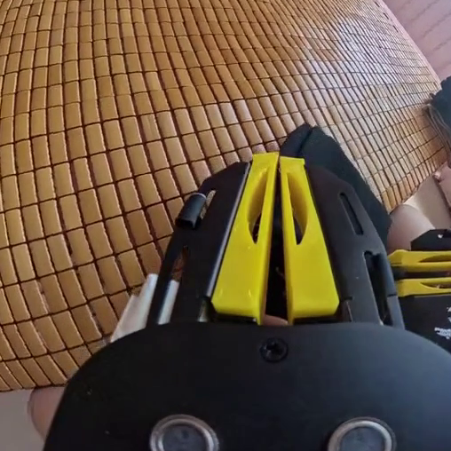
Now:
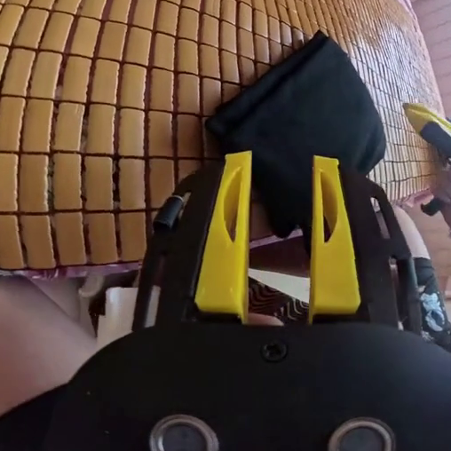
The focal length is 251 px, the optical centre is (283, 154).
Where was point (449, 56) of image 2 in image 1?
[423, 11]
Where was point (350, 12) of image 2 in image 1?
[293, 39]
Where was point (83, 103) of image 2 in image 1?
[92, 263]
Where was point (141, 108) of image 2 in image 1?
[131, 249]
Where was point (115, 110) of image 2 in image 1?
[115, 259]
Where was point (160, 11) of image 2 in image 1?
[112, 163]
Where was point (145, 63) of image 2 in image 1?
[119, 214]
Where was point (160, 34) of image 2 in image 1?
[120, 183]
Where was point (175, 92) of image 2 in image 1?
[150, 225]
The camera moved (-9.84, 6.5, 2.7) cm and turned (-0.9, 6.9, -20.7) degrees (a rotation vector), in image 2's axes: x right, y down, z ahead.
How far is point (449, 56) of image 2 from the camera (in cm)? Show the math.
Match in image 1: (423, 11)
Lens distortion: too large to triangulate
Depth ≈ 137.8 cm
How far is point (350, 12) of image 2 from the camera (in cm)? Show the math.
Match in image 1: (293, 39)
Lens distortion: too large to triangulate
Depth ≈ 49.6 cm
